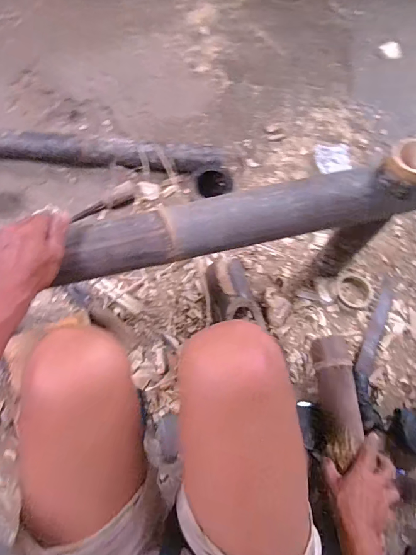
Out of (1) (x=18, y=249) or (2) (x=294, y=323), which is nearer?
(1) (x=18, y=249)

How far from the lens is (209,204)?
50.6 centimetres

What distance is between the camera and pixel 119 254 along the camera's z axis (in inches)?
19.28

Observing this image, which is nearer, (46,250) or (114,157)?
(46,250)

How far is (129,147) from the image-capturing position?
0.817 meters

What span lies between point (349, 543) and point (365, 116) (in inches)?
35.78

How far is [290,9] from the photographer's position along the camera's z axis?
3.577ft

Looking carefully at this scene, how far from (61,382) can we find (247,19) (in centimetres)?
119.8

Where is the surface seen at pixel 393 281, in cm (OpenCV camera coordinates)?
(41.4, 0.7, 82.2)

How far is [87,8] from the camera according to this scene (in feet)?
3.834

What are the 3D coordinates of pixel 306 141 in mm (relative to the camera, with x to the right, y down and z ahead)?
(251, -352, 906)

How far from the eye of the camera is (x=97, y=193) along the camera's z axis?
87.0 centimetres

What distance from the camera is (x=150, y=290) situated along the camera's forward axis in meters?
0.793

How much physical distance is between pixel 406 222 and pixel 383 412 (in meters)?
0.430

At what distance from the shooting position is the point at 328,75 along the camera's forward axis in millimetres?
1013

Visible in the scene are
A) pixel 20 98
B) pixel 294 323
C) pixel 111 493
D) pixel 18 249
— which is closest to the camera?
pixel 111 493

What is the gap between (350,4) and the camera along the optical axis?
104.4cm

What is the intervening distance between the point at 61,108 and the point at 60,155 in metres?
0.232

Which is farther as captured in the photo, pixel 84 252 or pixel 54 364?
pixel 84 252

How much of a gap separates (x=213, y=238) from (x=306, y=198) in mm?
146

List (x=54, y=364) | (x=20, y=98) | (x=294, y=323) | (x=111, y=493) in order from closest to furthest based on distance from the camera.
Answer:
(x=54, y=364)
(x=111, y=493)
(x=294, y=323)
(x=20, y=98)

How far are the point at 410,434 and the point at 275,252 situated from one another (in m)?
0.428

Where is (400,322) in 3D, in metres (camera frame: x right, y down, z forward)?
(0.408, 0.094, 0.787)
